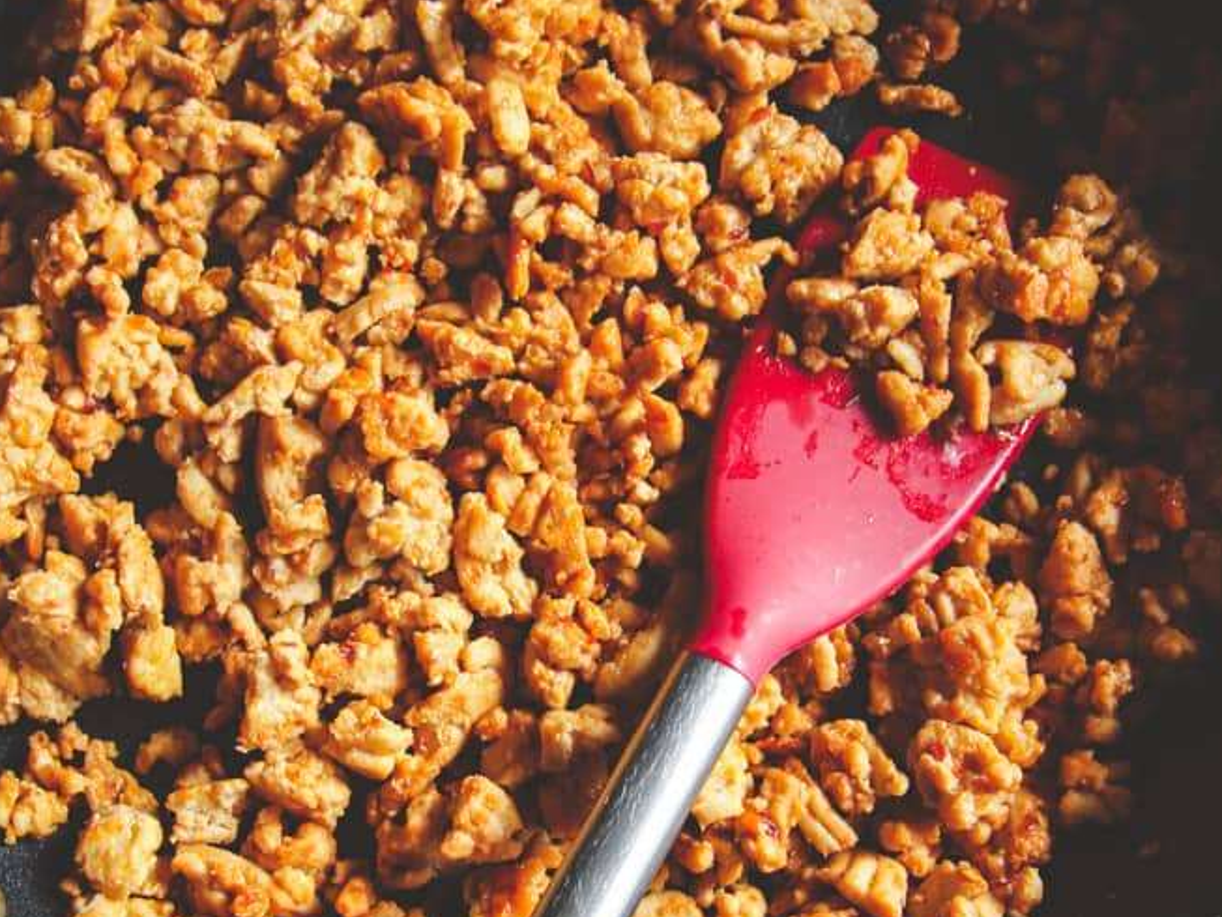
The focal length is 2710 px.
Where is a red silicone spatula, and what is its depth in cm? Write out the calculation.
Position in the image: (831, 478)
Edges: (745, 676), (960, 160)
Apparent span = sqrt((960 - 745)^2 + (676 - 160)^2) = 559 px
Physical span: about 10.0 cm
Distance from the camera = focal length * physical span / apparent span = 2710 * 10.0 / 559 = 48.5 cm
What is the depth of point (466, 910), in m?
0.490
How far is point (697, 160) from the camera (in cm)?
51.5
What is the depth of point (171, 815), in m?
0.502
